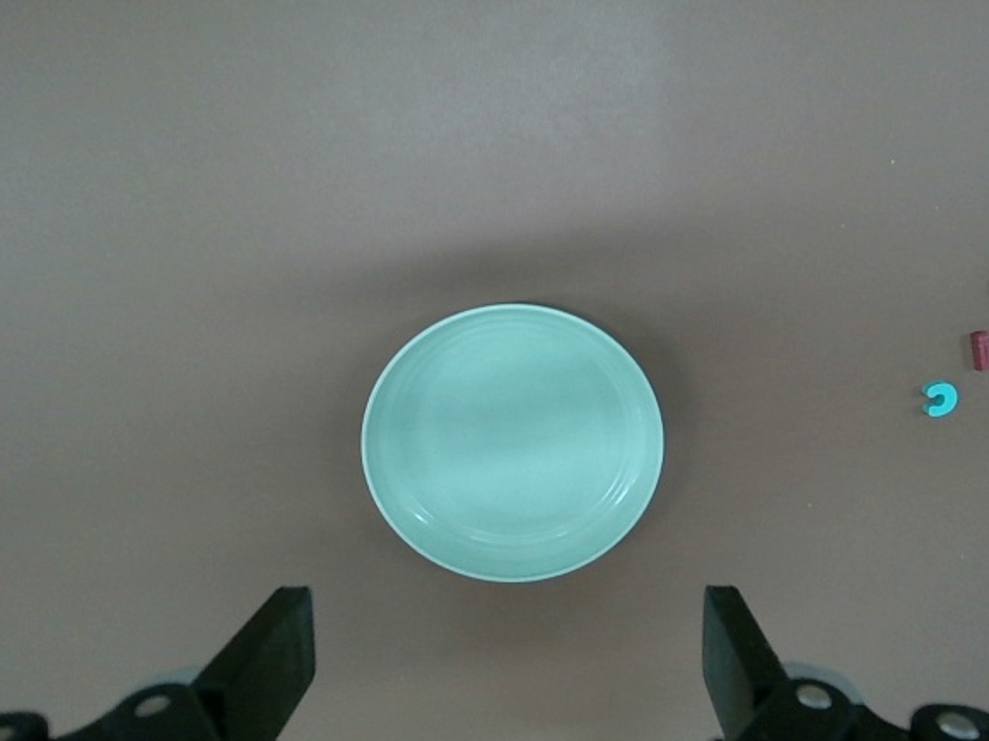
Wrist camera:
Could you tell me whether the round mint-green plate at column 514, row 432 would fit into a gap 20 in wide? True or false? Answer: True.
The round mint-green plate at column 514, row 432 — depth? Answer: 0.452 m.
